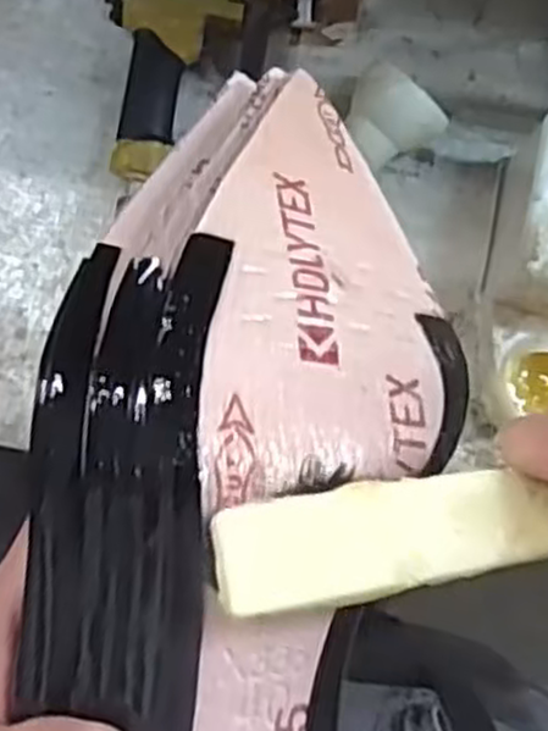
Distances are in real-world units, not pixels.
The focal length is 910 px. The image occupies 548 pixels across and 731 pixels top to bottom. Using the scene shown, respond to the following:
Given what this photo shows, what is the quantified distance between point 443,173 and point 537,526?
0.524 meters

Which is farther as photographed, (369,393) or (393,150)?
(393,150)

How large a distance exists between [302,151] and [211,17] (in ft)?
1.553

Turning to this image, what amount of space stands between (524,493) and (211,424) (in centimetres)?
6.3

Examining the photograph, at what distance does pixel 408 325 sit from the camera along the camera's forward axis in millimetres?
221

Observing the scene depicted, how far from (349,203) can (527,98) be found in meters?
0.502

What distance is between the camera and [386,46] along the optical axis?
0.675 m

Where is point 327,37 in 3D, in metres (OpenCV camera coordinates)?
(0.042, -0.256, 0.679)

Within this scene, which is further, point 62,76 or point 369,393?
point 62,76

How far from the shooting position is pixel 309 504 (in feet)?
0.577

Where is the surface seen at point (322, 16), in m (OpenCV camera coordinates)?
(0.038, -0.269, 0.669)

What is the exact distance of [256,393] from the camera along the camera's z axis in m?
0.191

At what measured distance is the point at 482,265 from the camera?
2.147ft

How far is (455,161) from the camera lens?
67.1 cm

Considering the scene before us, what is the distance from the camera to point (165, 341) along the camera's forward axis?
19.0 centimetres

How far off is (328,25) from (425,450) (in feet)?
1.790

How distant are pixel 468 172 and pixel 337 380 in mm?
508

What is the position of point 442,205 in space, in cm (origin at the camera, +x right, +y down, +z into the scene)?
(12.6, -11.9, 66.6)

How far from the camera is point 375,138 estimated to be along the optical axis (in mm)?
627

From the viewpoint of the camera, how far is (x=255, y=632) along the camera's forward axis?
18.8 centimetres
